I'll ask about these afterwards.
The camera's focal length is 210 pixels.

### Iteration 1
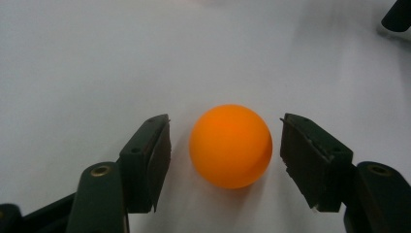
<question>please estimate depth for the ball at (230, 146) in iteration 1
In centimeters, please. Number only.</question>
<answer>8.9</answer>
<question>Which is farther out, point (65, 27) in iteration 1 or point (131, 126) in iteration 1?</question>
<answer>point (65, 27) in iteration 1</answer>

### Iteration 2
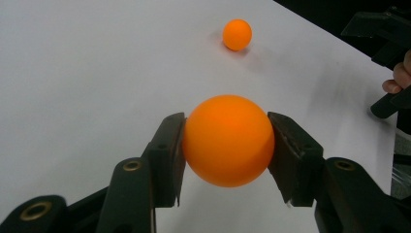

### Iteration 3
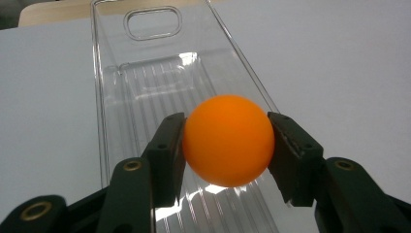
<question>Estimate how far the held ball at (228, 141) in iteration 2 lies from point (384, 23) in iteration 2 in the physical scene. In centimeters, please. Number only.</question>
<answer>26.2</answer>
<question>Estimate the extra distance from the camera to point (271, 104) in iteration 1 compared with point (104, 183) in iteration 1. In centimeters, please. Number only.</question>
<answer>9.1</answer>
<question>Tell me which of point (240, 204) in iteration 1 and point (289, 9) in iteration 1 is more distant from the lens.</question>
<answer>point (289, 9) in iteration 1</answer>
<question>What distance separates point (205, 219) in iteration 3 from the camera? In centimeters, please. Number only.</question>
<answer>15.8</answer>
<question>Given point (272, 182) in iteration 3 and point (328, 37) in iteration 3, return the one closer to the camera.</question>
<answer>point (272, 182) in iteration 3</answer>
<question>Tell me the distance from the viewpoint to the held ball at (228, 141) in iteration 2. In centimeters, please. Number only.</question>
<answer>7.1</answer>
